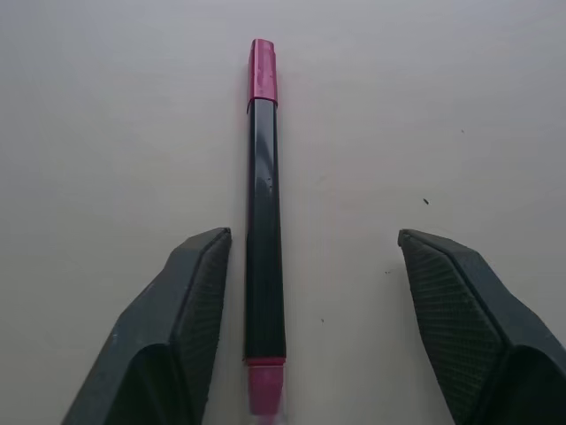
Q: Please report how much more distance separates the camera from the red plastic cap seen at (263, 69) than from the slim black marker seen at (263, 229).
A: about 0.023 meters
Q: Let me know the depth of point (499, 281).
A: about 0.069 meters
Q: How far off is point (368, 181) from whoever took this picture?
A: about 0.118 meters
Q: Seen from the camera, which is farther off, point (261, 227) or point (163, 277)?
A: point (261, 227)
